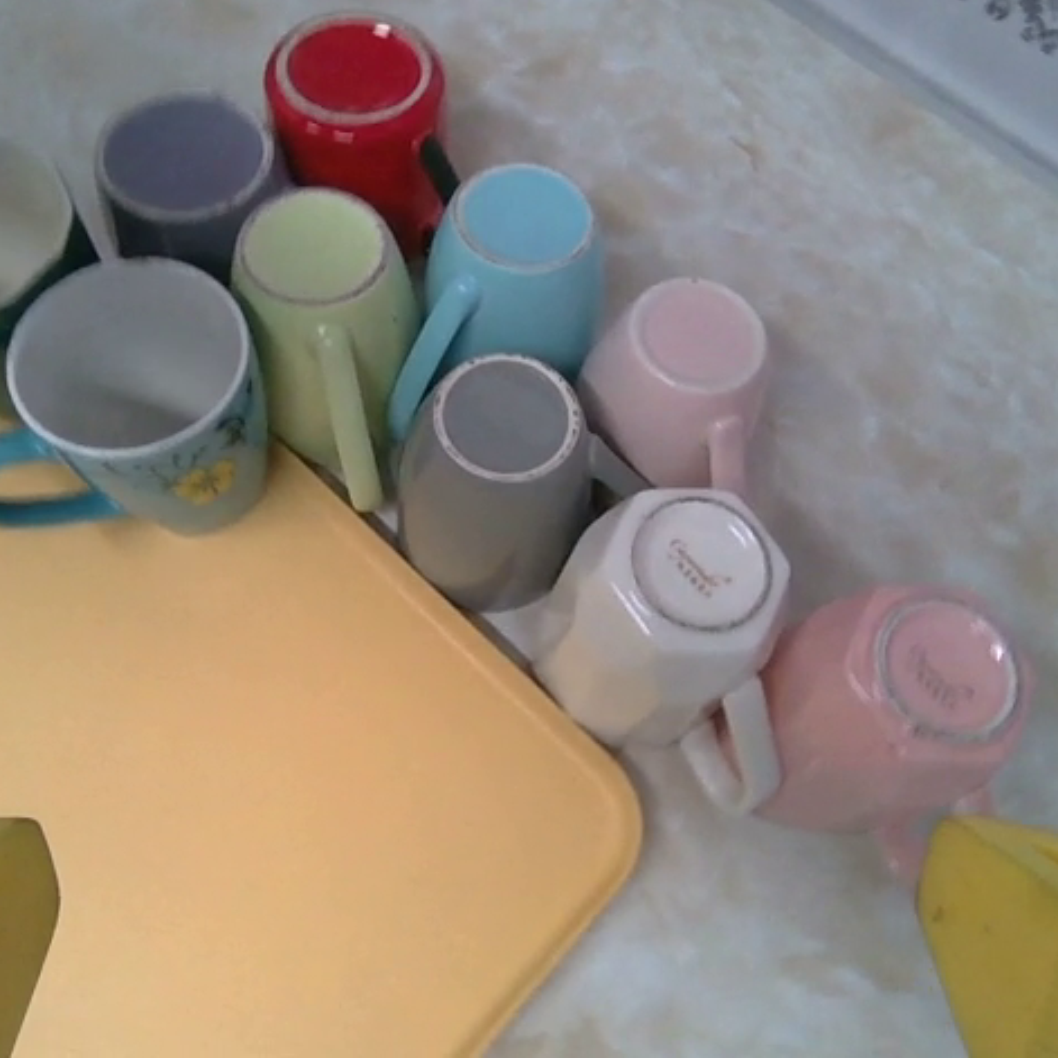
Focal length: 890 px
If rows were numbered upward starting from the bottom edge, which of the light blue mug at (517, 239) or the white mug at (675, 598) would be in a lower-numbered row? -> the white mug
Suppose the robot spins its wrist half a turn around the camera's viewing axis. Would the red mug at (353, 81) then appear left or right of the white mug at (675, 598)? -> right
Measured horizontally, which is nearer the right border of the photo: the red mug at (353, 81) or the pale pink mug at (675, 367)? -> the pale pink mug
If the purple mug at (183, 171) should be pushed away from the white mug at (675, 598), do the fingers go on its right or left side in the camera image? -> right
